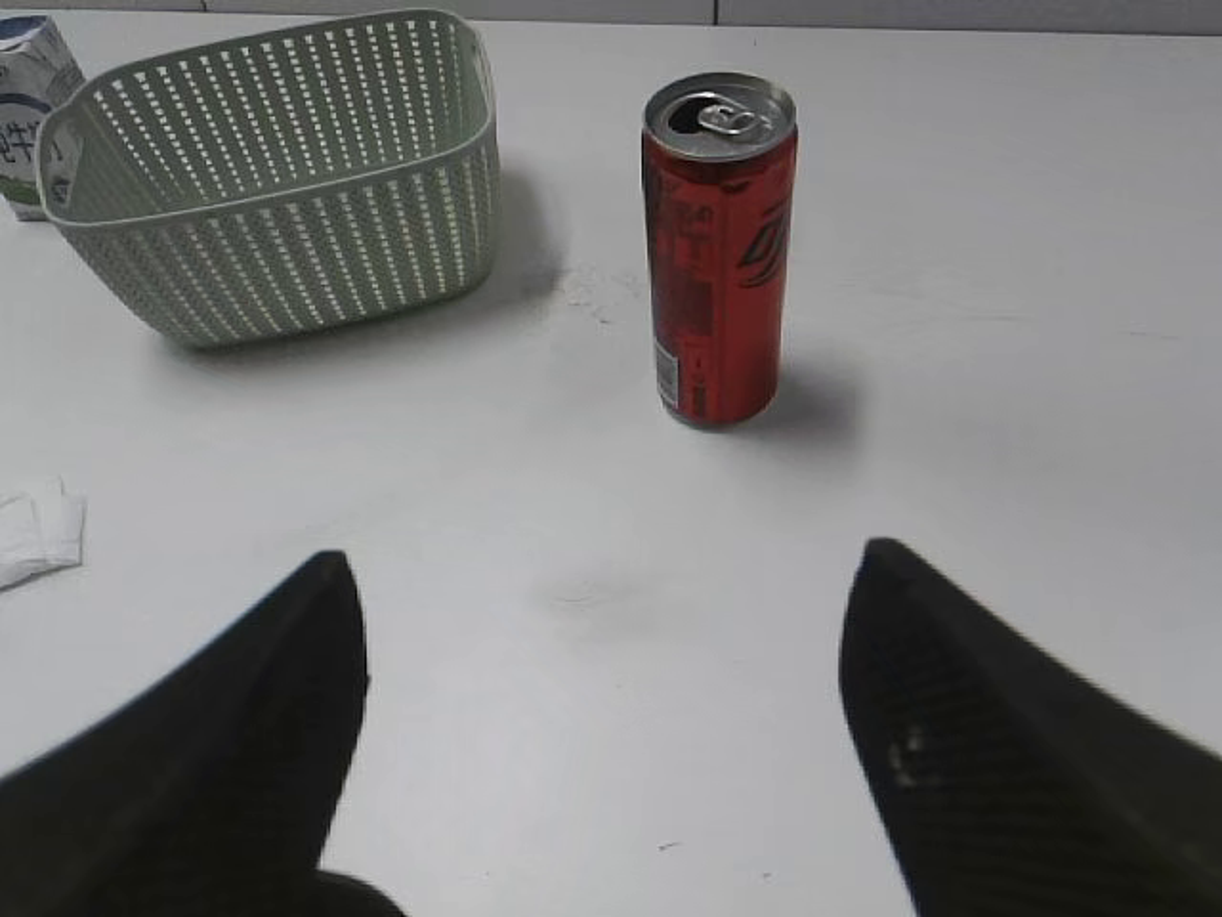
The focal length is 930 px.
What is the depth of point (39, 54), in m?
0.500
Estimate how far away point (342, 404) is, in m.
0.436
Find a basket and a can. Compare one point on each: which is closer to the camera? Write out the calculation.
Basket: pixel (270, 220), depth ~ 38.8 cm
Can: pixel (718, 138), depth ~ 30.6 cm
Compare the depths: 30.6 < 38.8
Answer: can
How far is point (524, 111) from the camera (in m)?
0.588
